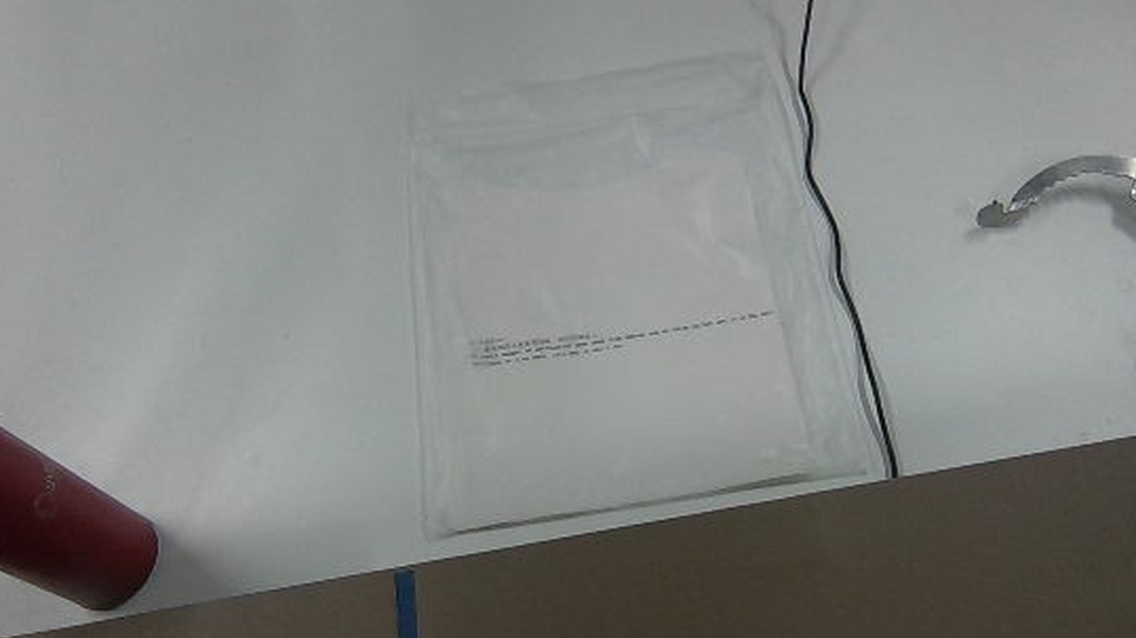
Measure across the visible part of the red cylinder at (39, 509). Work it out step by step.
True span ~ 6.3 cm
Endpoints: (1, 571), (66, 468)
Apparent span = sqrt((66 - 1)**2 + (571 - 468)**2) = 122 px
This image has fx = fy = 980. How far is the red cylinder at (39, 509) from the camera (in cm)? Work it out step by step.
Distance from the camera = focal length * true span / apparent span = 980 * 6.3 / 122 = 50.6 cm
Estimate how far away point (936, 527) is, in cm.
48.1
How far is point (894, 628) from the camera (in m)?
0.463
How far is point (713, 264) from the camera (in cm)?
67.3
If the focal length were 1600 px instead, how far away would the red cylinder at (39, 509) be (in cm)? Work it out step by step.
Distance from the camera = focal length * true span / apparent span = 1600 * 6.3 / 122 = 82.6 cm
